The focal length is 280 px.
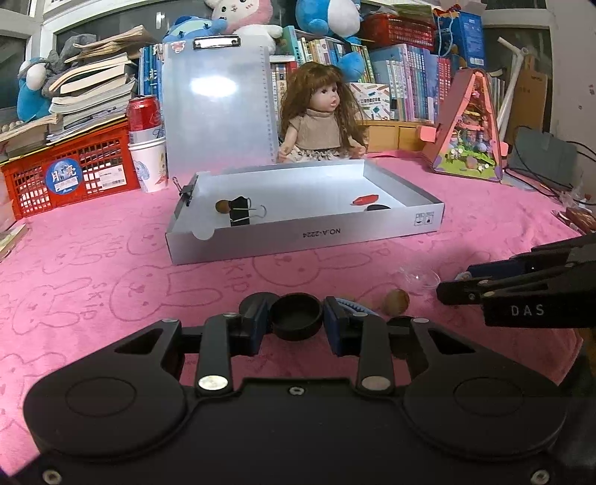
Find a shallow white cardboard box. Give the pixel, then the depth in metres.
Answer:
(298,239), 0.265 metres

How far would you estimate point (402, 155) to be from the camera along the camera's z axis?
665mm

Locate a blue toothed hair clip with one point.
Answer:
[354, 307]

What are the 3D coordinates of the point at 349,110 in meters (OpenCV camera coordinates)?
(0.111, -0.262, 0.538)

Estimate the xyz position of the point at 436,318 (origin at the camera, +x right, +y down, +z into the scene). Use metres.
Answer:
(0.106, 0.063, 0.184)

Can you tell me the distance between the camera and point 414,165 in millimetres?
597

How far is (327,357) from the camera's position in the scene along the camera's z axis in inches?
6.35

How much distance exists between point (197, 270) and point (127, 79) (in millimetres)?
455

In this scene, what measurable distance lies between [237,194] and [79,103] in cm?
40.4

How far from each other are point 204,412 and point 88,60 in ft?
2.201

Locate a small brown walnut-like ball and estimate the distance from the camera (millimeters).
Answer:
(397, 301), 184 millimeters

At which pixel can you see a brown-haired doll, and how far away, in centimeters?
(320, 119), 52.9 centimeters

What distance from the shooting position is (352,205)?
1.216ft

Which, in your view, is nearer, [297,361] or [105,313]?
[297,361]

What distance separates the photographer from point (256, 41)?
18.93 inches

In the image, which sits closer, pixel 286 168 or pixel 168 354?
pixel 168 354

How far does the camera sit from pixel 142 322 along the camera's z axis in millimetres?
184

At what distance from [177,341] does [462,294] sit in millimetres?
179

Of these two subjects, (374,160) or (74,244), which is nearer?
(74,244)

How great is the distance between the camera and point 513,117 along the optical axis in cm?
62.2

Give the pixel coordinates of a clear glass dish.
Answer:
[421,278]

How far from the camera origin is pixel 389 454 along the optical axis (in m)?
0.037

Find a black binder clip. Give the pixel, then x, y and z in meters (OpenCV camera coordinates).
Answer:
[240,216], at (-0.064, -0.021, 0.316)
